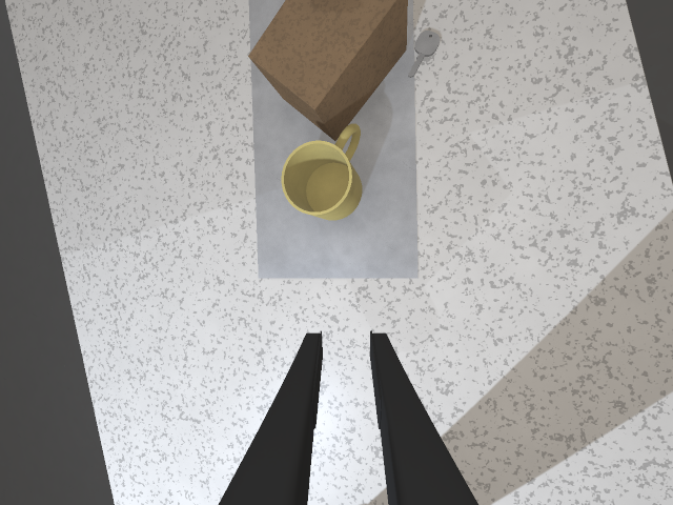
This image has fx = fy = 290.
Prompt: Report the depth value at the spot at (577, 409). Don't use digits.
Response: Thirty-three centimetres

Prompt: How far off is the key at (424, 48) from the mug at (324, 177)? Don't use digits.
Response: Nineteen centimetres

Prompt: Need to know if the mug at (324, 177) is further from the camera than the box at (331, 55). (Y/N)
Response: Y

Prompt: please estimate depth for the key at (424, 48)
Don't use digits.
Response: Thirty-five centimetres

Prompt: Camera-to-spot at (500, 52) range? Don't use digits.
Response: Thirty-three centimetres

